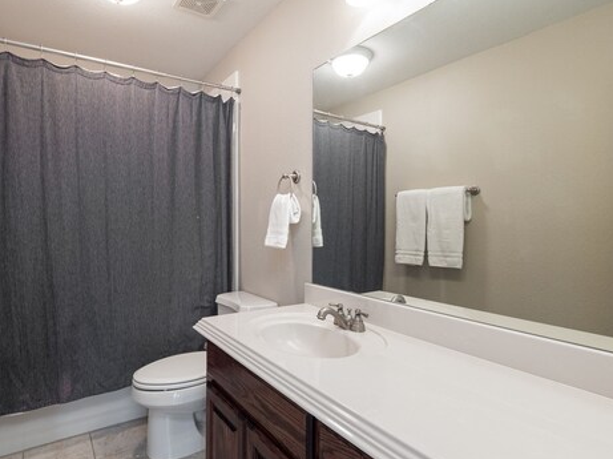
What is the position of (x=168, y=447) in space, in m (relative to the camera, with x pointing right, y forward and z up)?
(-0.70, 1.74, -1.11)

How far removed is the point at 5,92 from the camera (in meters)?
1.64

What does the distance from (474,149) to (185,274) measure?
5.61 feet

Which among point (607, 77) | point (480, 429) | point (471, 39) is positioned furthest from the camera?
point (471, 39)

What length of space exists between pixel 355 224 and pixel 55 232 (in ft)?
5.01

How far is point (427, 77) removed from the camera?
1211 millimetres

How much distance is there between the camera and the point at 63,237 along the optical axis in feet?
5.80

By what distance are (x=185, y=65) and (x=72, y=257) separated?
66.3 inches

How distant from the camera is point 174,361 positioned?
6.08ft

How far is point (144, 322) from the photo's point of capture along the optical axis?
1984 millimetres

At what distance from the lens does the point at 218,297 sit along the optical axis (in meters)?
2.13

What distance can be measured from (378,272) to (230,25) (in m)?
1.77

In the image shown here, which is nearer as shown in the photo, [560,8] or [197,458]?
[560,8]

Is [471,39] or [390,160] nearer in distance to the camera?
[471,39]

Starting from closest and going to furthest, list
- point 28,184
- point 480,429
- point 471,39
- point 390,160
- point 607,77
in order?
point 480,429 → point 607,77 → point 471,39 → point 390,160 → point 28,184

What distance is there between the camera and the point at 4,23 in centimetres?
205

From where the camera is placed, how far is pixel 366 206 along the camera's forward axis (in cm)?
146

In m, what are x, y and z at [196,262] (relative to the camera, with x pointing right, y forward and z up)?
(-0.69, 2.14, -0.21)

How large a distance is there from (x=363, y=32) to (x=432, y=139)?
55cm

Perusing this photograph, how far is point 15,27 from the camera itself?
6.89ft

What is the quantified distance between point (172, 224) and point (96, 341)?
0.75 m

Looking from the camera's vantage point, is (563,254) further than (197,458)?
No

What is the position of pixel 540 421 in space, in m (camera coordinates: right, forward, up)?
(0.44, 0.66, -0.36)
